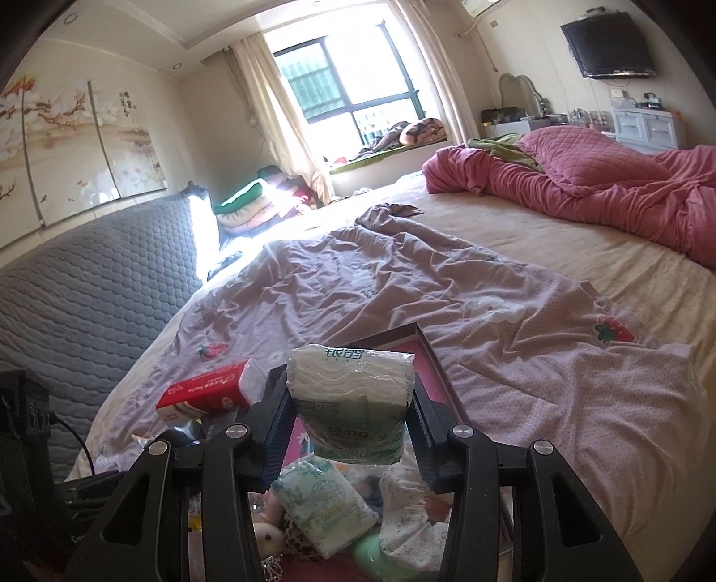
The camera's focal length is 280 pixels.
Comparing the point at (326, 191) and the point at (322, 380), the smaller distance from the camera belongs to the point at (322, 380).
In the depth comparison of the point at (336, 387) and the point at (119, 378), the closer one is the point at (336, 387).
Between the point at (315, 413) and the point at (331, 525), the object deeper in the scene is the point at (331, 525).
From the lens, the point at (207, 327) is about 28 inches away.
The direct distance between the point at (315, 413) and the point at (326, 191) works out to 106 inches.
